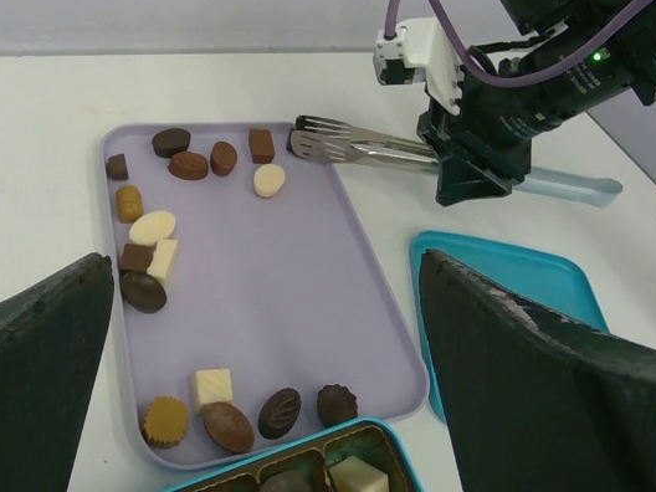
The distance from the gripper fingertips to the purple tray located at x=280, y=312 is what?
I'd put it at 11.2 inches.

